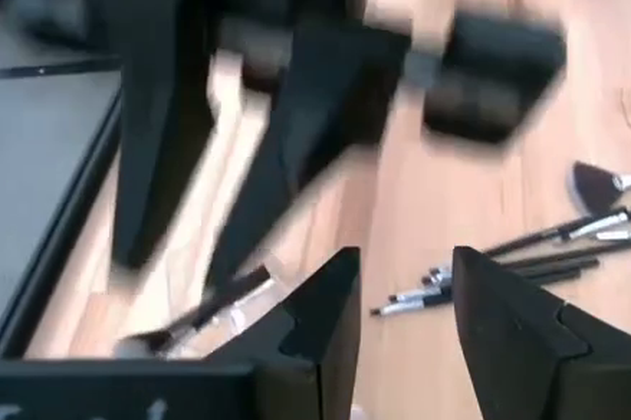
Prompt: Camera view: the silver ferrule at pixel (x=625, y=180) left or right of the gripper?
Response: Right, no doubt.

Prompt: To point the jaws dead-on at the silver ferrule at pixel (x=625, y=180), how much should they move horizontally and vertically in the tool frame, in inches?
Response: Aligning the claw with the silver ferrule at pixel (x=625, y=180) in the gripper's own frame takes 6.8 inches to the right and 2.0 inches down.

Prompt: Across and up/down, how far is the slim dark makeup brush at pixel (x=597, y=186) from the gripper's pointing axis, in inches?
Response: In the gripper frame, pointing the fingers straight at the slim dark makeup brush at pixel (x=597, y=186) calls for a shift of 6.1 inches to the right and 2.2 inches down.

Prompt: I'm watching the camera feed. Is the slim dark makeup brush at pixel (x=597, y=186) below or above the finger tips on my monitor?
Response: In the image, the slim dark makeup brush at pixel (x=597, y=186) is above the finger tips.

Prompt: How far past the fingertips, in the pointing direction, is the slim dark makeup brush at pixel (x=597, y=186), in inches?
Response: I'd say 8.5 inches.

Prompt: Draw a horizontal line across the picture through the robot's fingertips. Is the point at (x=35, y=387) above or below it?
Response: In the picture, the point at (x=35, y=387) is below the robot's fingertips.

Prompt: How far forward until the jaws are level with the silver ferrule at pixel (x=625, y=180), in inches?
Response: The silver ferrule at pixel (x=625, y=180) is 8.5 inches ahead.

